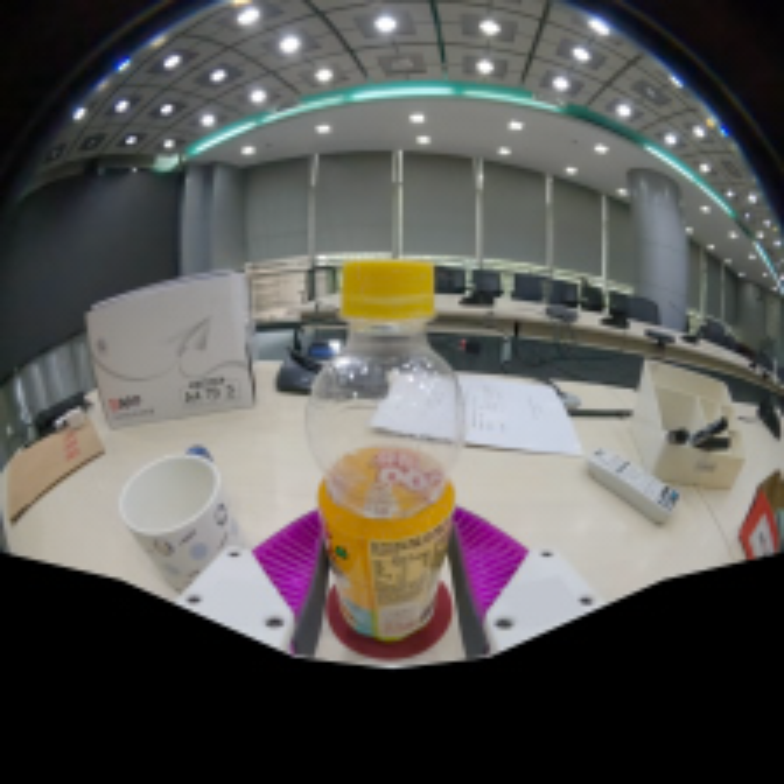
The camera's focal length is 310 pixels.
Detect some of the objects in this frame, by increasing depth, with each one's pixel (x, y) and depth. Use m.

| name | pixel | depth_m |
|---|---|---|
| red round coaster | [428, 635] | 0.153 |
| white paper cup | [176, 509] | 0.206 |
| small white box | [173, 348] | 0.384 |
| white paper sheet | [498, 414] | 0.449 |
| black cable | [306, 362] | 0.562 |
| black monitor | [638, 309] | 2.455 |
| black monitor | [526, 288] | 4.223 |
| black monitor | [561, 292] | 4.298 |
| black monitor | [446, 281] | 4.349 |
| black monitor | [491, 285] | 4.539 |

